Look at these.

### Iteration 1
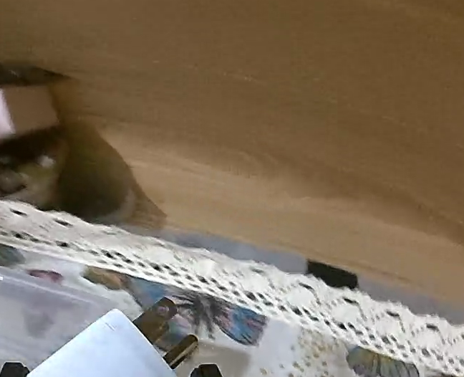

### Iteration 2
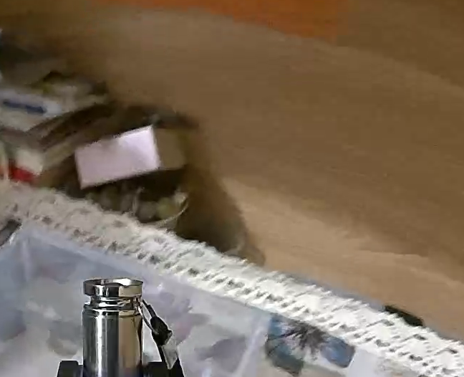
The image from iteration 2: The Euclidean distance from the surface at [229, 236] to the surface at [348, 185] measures 4.9 inches.
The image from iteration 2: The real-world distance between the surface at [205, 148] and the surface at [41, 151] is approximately 5.8 inches.
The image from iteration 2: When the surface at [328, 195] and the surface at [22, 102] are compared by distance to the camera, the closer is the surface at [22, 102].
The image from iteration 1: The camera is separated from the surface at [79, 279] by 10.6 inches.
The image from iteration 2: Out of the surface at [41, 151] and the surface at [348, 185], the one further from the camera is the surface at [348, 185].
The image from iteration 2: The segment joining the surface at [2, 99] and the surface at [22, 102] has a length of 0.7 inches.
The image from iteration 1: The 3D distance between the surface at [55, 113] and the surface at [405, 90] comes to 10.3 inches.
